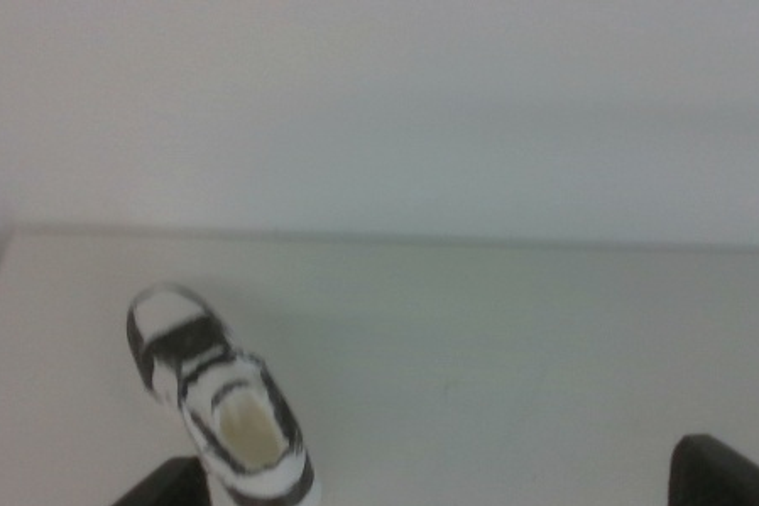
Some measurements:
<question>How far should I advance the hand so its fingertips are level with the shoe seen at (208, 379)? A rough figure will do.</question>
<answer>around 24 centimetres</answer>
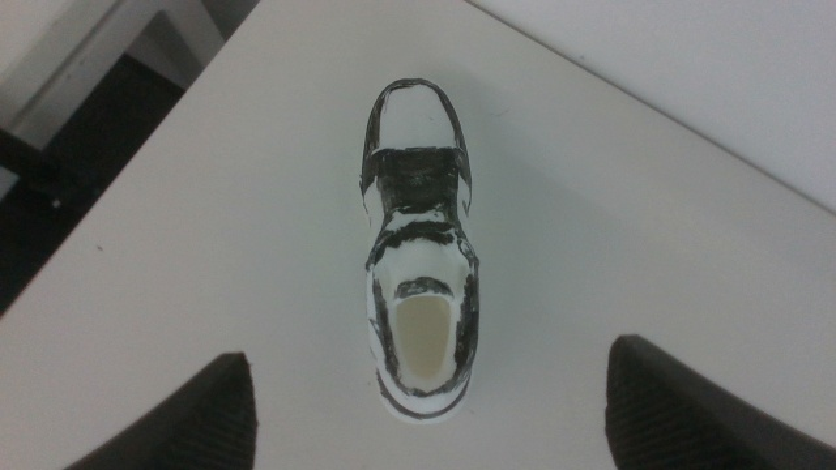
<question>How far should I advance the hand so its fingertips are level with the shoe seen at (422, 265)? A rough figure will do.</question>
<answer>around 11 centimetres</answer>
